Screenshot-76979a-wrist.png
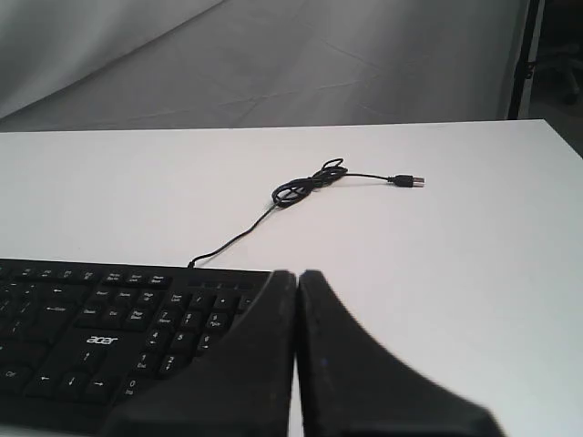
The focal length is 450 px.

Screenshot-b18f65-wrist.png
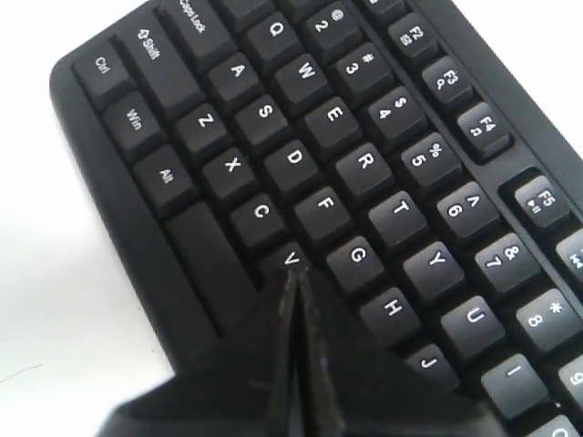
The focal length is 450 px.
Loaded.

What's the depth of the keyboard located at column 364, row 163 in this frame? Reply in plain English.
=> Roughly 0.145 m from the viewpoint.
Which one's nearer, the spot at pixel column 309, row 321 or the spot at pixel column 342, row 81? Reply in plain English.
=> The spot at pixel column 309, row 321 is in front.
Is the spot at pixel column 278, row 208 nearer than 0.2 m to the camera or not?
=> Yes
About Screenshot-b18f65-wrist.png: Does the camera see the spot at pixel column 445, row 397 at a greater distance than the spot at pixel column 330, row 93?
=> No
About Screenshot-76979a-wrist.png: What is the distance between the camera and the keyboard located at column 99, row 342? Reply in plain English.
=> 0.324 m.
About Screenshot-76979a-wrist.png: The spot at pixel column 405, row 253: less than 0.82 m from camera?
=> Yes
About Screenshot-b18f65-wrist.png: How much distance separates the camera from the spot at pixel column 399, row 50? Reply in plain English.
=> That's 0.150 m.
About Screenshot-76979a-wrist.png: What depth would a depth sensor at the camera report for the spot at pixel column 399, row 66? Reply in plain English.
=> That's 1.064 m.
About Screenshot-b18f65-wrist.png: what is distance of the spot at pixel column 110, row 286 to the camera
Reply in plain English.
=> Close to 0.167 m.
